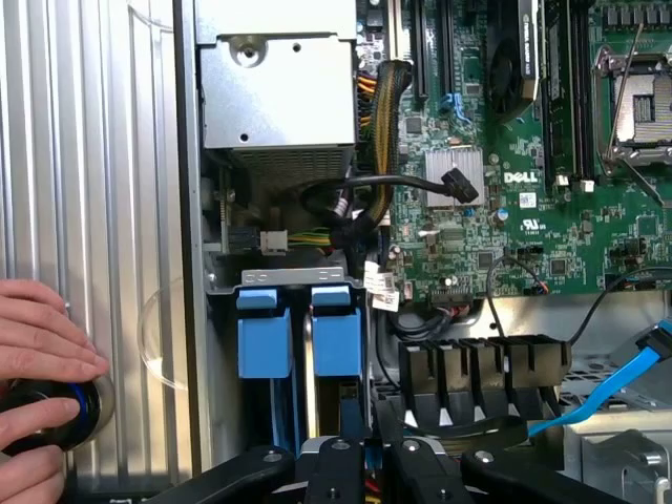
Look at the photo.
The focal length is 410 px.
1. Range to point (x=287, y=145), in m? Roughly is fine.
0.17
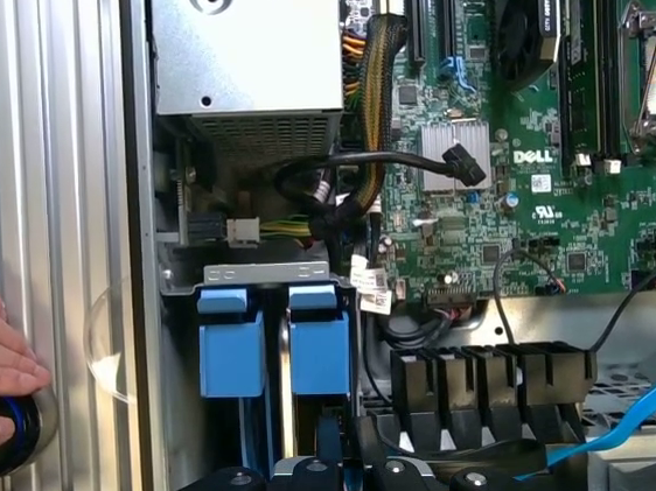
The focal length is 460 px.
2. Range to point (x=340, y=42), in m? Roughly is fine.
0.16
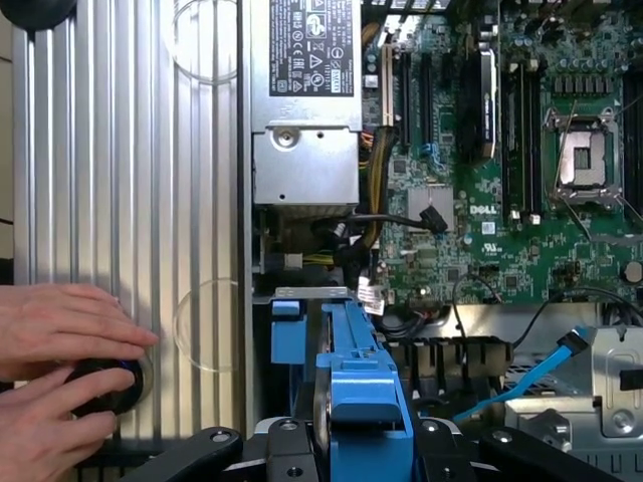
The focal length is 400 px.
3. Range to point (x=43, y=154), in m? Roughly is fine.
0.40
